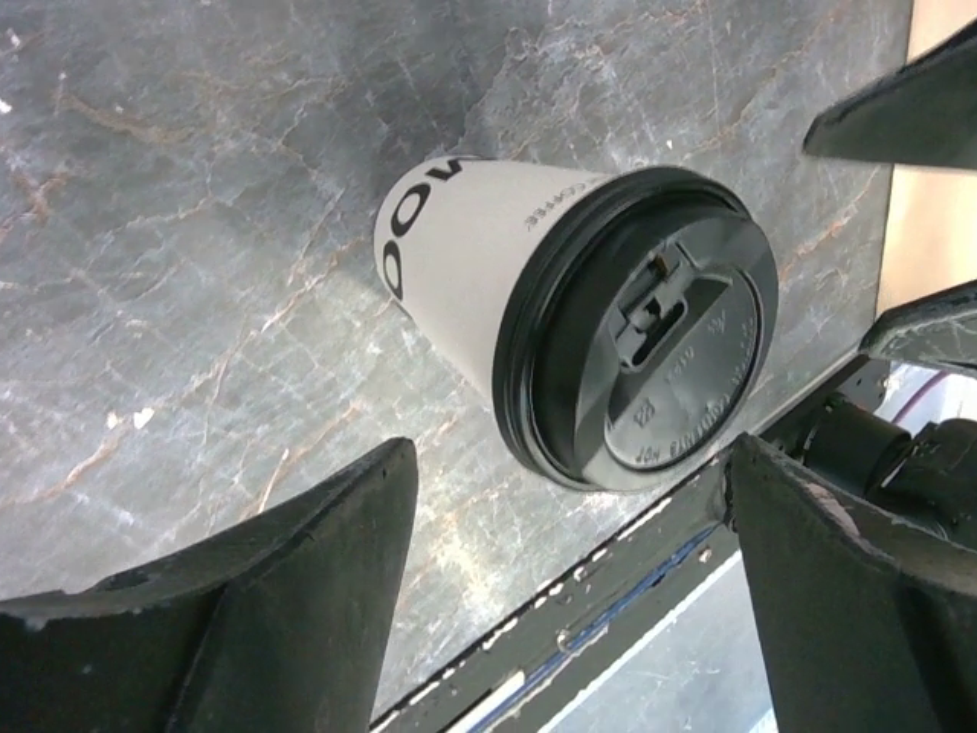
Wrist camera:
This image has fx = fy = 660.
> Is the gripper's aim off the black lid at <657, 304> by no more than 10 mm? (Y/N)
N.
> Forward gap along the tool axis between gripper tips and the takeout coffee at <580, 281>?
Roughly 0.025 m.
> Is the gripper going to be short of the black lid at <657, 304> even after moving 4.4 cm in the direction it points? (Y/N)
N.
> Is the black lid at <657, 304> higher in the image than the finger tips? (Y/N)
Y.
